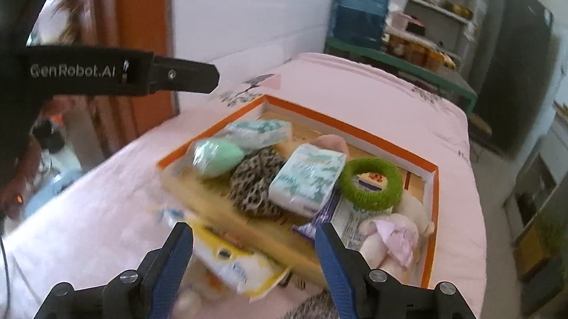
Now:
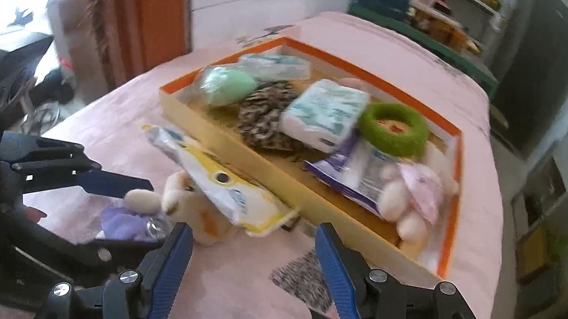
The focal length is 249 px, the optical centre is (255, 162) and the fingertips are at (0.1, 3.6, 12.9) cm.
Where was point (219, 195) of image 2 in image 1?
[223, 272]
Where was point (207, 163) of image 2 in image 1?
[211, 241]
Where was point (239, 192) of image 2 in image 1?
[239, 264]
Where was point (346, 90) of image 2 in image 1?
[325, 154]
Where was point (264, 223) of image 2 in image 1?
[262, 286]
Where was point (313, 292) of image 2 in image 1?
out of view
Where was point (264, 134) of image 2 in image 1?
[255, 204]
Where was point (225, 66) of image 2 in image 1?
[214, 138]
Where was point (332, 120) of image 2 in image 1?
[314, 189]
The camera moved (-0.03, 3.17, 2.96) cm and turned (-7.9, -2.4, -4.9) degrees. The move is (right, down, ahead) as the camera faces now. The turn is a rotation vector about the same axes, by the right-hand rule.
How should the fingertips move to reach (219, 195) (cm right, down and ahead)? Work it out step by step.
Match in image 1: (223, 272)
Lens distortion: too large to triangulate
Estimated depth ~ 13.1 cm
Right of the camera = (x - centre x) * depth / focal length = (219 - 255) * 13.1 / 249 = -1.9 cm
Down from the camera = (y - centre y) * depth / focal length = (195 - 162) * 13.1 / 249 = 1.7 cm
From the fingertips = (right, down, depth) - fingertips = (-1.9, 1.7, 13.1) - (0.1, 3.6, 12.9) = (-2.0, -1.9, 0.2) cm
Between the fingers? maybe
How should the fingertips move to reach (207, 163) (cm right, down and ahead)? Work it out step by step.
Match in image 1: (211, 241)
Lens distortion: too large to triangulate
Estimated depth ~ 15.3 cm
Right of the camera = (x - centre x) * depth / focal length = (207 - 255) * 15.3 / 249 = -2.9 cm
Down from the camera = (y - centre y) * depth / focal length = (163 - 162) * 15.3 / 249 = 0.1 cm
From the fingertips = (right, down, depth) - fingertips = (-2.9, 0.1, 15.3) - (0.1, 3.6, 12.9) = (-3.0, -3.5, 2.4) cm
Between the fingers? no
